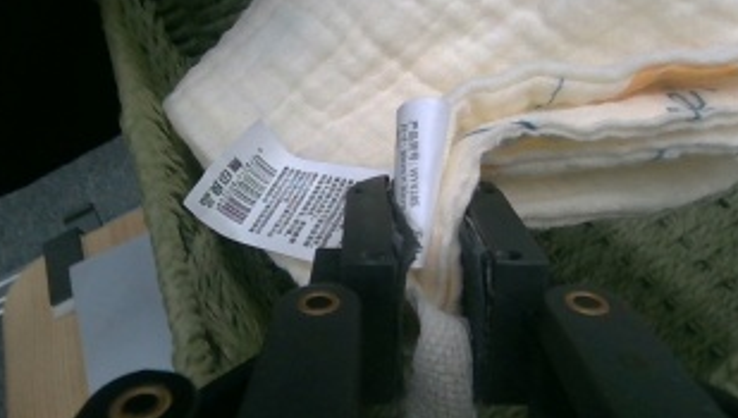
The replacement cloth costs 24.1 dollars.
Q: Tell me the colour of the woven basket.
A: The woven basket is green.
Q: What distance separates pixel (414, 189) from the camera, in cm? Answer in a sentence.
A: The depth at pixel (414, 189) is 9.4 centimetres.
Q: So how far is the white care label near (280, 194) from pixel (290, 213), in cm? Answer in a sentence.
A: In the real scene, the white care label near (280, 194) and pixel (290, 213) are separated by 0.9 centimetres, point to point.
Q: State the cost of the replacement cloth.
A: 24.1 dollars
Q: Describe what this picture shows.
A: A black gripper is closing on the edge of a folded, quilted cream cloth with printed labels, which lies in a woven basket.
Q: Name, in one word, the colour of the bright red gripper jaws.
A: Black
